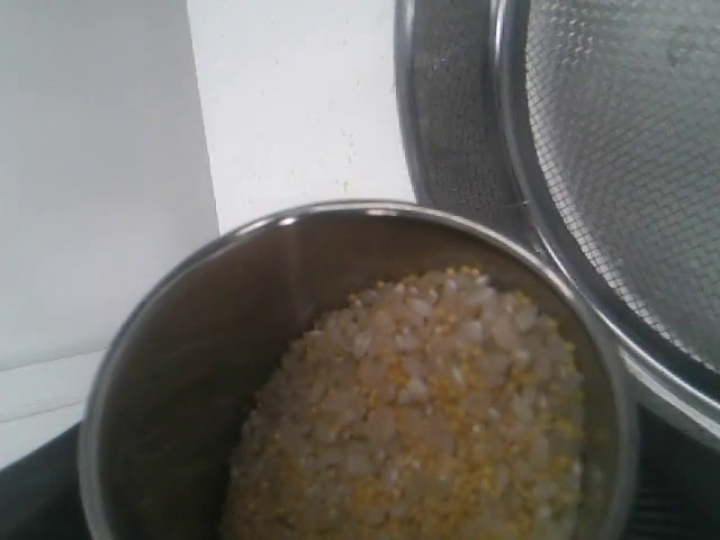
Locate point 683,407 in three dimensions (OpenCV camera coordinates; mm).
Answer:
(81, 40, 139)

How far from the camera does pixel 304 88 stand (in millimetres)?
326

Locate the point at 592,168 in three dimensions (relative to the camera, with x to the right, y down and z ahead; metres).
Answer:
(0.070, -0.023, 0.167)

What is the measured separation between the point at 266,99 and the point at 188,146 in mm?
171

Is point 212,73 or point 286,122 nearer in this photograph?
point 286,122

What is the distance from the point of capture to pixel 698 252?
0.14 m

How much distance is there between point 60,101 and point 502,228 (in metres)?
0.44

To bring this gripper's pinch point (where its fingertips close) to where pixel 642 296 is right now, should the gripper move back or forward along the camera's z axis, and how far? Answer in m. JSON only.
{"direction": "forward", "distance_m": 0.036}

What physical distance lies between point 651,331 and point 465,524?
0.12 meters

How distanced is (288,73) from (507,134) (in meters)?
0.20

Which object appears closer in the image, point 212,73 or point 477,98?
point 477,98

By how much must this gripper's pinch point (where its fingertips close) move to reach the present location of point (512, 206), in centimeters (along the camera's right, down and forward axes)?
(4.6, -4.4, 5.3)

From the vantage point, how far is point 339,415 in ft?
0.29

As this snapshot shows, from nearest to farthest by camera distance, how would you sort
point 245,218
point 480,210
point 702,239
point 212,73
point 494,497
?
point 494,497, point 702,239, point 480,210, point 245,218, point 212,73

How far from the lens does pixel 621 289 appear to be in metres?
0.16

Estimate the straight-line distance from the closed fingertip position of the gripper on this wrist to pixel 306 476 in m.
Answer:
0.05

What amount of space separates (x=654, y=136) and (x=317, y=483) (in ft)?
0.44

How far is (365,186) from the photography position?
284 millimetres

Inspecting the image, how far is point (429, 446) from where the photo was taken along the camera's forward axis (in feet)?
0.26

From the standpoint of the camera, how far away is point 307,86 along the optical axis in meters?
0.32

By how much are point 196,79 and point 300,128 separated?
23.3cm

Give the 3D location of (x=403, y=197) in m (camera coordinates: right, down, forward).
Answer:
(0.021, -0.022, 0.259)

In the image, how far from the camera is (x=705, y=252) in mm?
142

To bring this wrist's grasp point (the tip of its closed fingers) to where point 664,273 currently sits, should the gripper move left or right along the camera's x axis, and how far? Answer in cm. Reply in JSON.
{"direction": "right", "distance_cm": 8.1}

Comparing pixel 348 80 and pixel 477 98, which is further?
pixel 348 80

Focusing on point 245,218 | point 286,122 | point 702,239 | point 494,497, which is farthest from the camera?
point 245,218

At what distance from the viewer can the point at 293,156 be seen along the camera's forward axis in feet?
1.14
